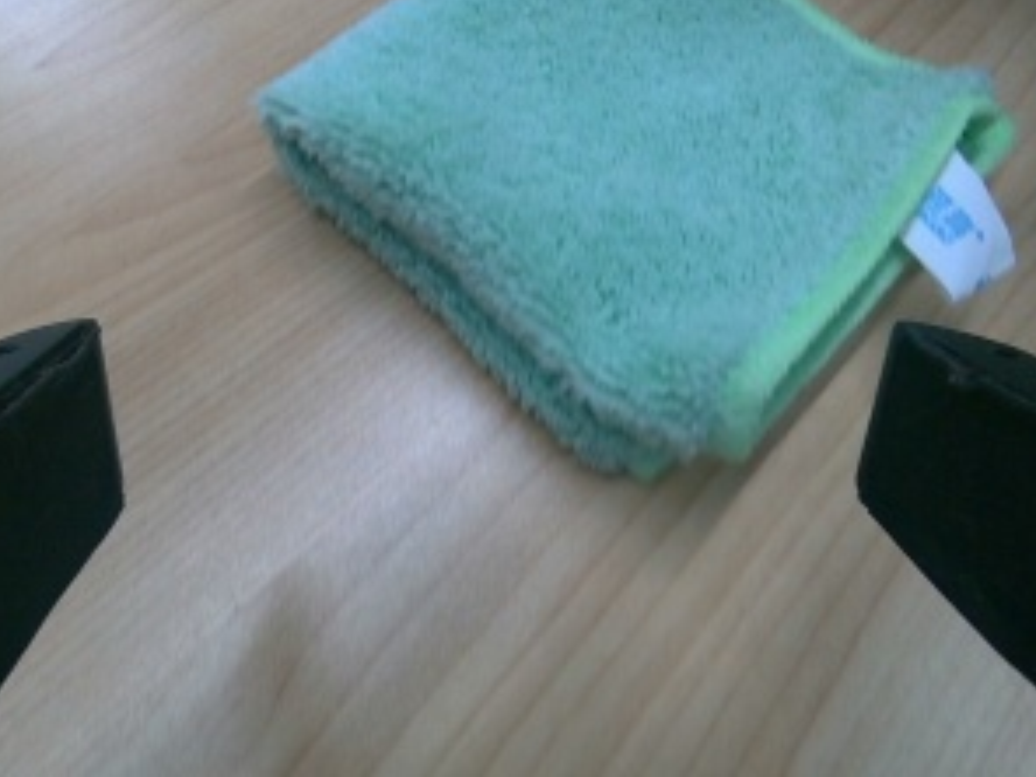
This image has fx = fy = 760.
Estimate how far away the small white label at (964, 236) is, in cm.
15.3
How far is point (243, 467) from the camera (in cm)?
15.3
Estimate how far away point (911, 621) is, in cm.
14.1
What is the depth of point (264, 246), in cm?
17.7
